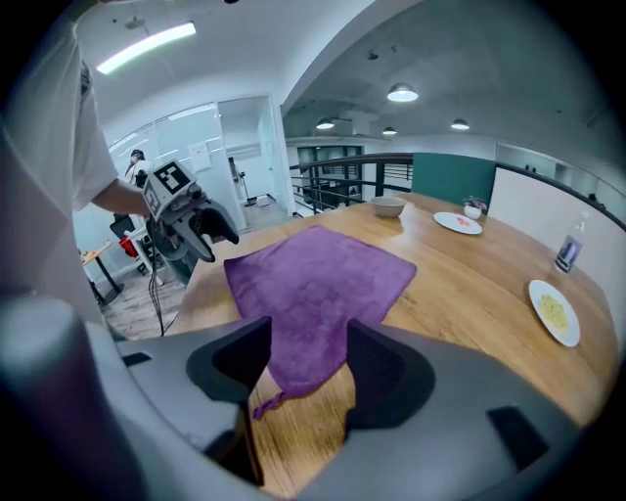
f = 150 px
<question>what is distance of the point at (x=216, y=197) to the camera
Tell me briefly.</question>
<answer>The camera sees the point at (x=216, y=197) at a depth of 2.186 meters.</answer>
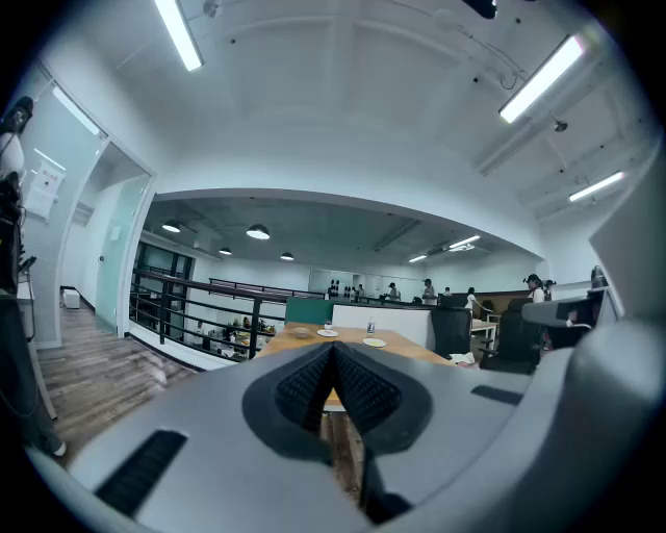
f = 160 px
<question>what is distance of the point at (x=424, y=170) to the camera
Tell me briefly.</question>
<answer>The camera sees the point at (x=424, y=170) at a depth of 1.855 meters.</answer>
